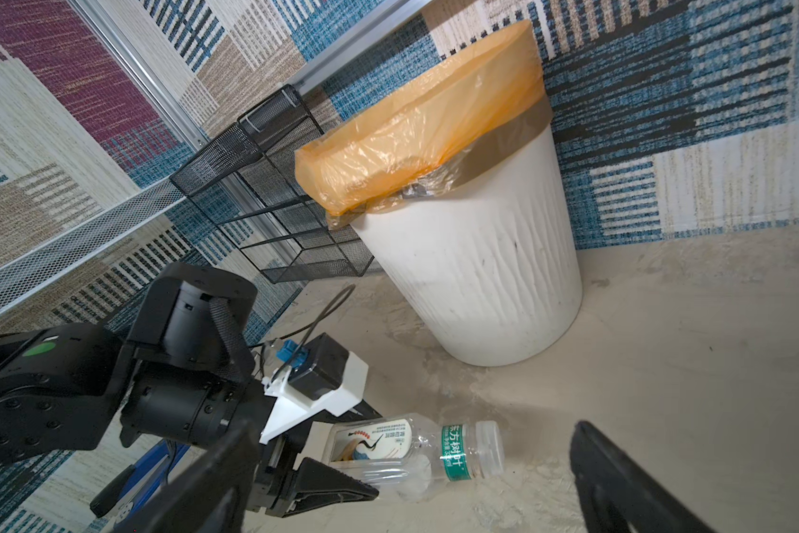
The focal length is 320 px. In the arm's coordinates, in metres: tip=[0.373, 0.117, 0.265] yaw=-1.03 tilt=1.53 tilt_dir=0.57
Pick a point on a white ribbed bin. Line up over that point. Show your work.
White ribbed bin: pixel (483, 278)
Spot straight below the gripper: below the image
Offset right in the image ≈ 0.022 m
Offset up in the image ≈ 0.197 m
Image right, in the arm's axes = (cos(yaw), sin(yaw)) = (cos(-1.03), sin(-1.03)) = (0.515, -0.857)
Image up, in the arm's axes = (-sin(yaw), cos(yaw)) = (0.857, 0.515)
Move = offset right × image right + offset up × image up = 0.022 × (0.515, -0.857) + 0.197 × (0.857, 0.515) = (0.180, 0.083) m
New position = tip + move = (0.373, 0.117) + (0.180, 0.083) = (0.553, 0.200) m
Distance to move = √(0.180² + 0.083²) = 0.198 m
Lined up already (within 0.02 m)? 0.198 ≥ 0.02, so no
